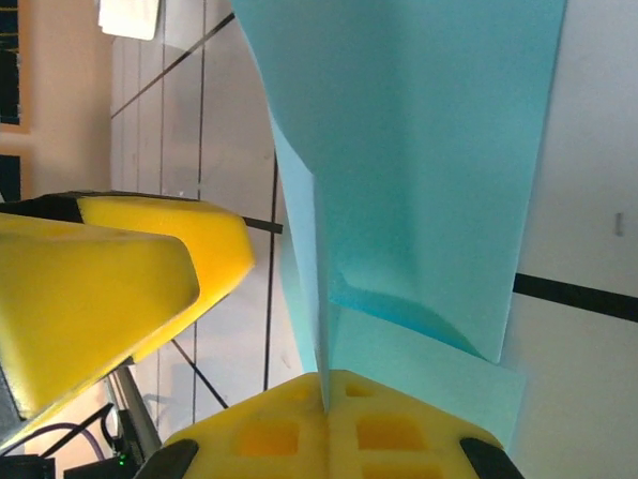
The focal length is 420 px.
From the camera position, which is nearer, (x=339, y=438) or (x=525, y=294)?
(x=339, y=438)

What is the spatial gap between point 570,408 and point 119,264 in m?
0.090

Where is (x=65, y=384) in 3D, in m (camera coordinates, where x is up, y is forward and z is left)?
(-0.028, 0.080, 0.048)

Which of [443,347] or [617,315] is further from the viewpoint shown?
[443,347]

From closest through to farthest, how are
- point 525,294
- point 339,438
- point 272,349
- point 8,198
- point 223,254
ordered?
1. point 339,438
2. point 525,294
3. point 223,254
4. point 272,349
5. point 8,198

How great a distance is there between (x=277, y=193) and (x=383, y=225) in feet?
0.216

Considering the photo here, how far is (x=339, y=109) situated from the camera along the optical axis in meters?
0.131

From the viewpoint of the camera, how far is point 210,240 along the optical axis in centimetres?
12.2

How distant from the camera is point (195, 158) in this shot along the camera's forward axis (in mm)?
262

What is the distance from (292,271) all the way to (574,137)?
0.106 m

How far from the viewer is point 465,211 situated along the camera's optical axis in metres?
0.094

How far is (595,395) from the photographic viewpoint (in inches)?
2.87

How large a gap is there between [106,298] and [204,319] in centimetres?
17.2

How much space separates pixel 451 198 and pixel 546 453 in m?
0.055

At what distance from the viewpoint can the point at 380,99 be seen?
11.6cm

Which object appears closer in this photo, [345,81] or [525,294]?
[525,294]

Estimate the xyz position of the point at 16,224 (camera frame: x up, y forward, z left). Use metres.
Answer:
(0.003, 0.093, 0.068)

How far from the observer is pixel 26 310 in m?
0.077

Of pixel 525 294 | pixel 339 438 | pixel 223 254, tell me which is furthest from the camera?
pixel 223 254

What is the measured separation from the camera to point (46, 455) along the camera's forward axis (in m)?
0.433

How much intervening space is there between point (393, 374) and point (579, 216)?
0.063 metres

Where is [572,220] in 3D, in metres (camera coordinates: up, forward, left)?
(0.003, 0.076, -0.046)

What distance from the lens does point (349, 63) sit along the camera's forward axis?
0.414 ft
